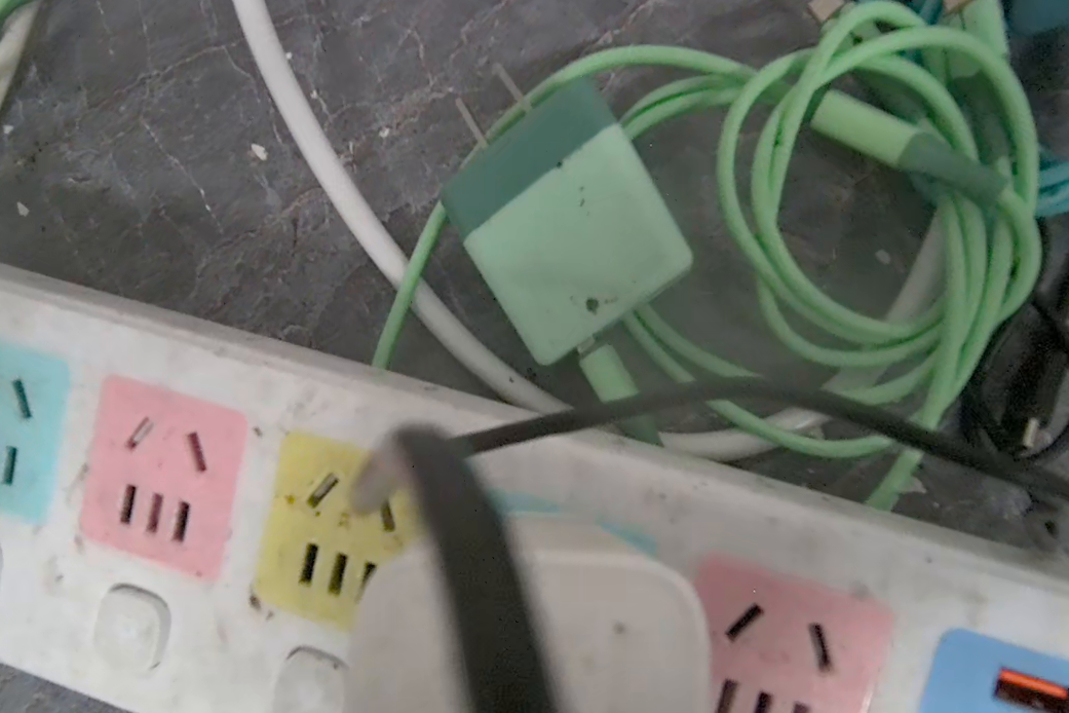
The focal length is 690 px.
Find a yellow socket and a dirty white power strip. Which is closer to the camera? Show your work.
Yellow socket: at (320, 547), depth ≈ 14.0 cm
Dirty white power strip: at (1068, 632), depth ≈ 11.7 cm
Compare the depths: 11.7 < 14.0
Closer to the camera: dirty white power strip
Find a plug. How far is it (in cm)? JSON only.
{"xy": [570, 237], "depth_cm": 14.8}
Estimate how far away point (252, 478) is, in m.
0.143
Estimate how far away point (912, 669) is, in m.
0.121
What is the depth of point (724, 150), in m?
0.148
